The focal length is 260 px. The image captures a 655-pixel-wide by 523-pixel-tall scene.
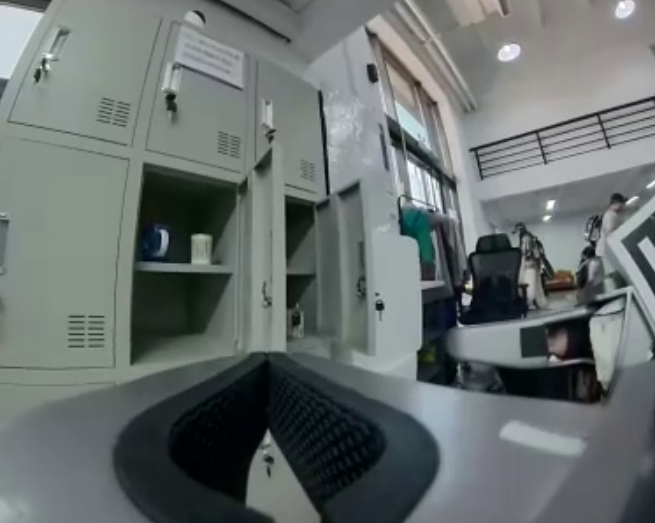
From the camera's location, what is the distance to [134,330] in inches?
26.08

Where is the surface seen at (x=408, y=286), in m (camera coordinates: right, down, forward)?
(0.340, 0.109, 1.134)

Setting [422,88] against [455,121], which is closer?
[422,88]

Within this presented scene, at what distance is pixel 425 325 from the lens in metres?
2.012

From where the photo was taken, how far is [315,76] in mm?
1664

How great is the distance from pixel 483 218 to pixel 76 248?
7.240m

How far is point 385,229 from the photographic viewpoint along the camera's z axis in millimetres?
1217

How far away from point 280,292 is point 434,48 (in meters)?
6.025

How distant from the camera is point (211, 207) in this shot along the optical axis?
0.720m

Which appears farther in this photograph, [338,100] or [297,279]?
[338,100]

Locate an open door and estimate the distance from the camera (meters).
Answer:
[388, 292], 1.022 meters

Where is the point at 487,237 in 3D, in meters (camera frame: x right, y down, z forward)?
(1.642, -0.206, 2.613)

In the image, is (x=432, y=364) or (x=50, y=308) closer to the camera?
(x=50, y=308)

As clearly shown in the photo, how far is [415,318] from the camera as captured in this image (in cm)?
116.2

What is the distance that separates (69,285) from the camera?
1.089 ft

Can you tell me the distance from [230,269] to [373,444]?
605 millimetres

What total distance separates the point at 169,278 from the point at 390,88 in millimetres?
3958

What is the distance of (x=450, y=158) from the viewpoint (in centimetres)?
575.0
